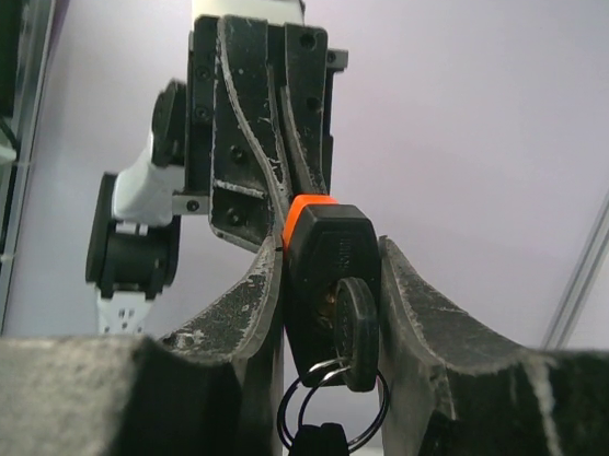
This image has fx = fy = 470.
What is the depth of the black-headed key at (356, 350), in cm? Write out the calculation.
True size ≈ 2.6 cm
Opposite edges: (356, 278), (356, 390)
Apparent size = 390 − 278 = 112 px
Depth = focal length × true size / apparent size = 470 × 2.6 / 112 = 10.9 cm
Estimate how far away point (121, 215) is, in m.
0.489
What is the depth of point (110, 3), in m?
0.678
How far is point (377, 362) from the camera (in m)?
0.106
